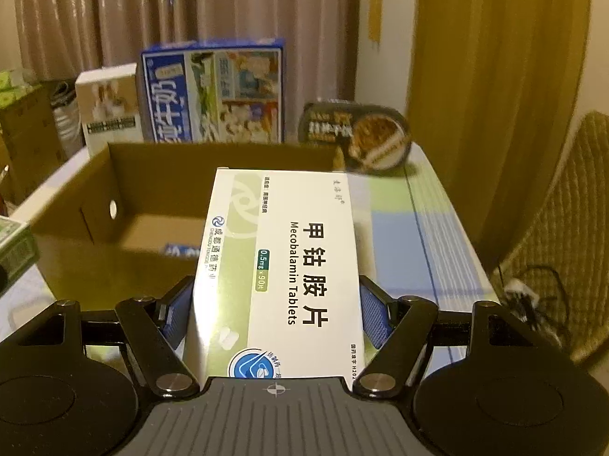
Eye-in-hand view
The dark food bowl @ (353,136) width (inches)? 4.8 in
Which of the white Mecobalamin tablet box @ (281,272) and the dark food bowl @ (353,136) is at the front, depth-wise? the white Mecobalamin tablet box
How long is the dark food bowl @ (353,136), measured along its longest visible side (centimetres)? 20.5 cm
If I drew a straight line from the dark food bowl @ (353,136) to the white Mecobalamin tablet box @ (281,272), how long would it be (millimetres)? 512 mm
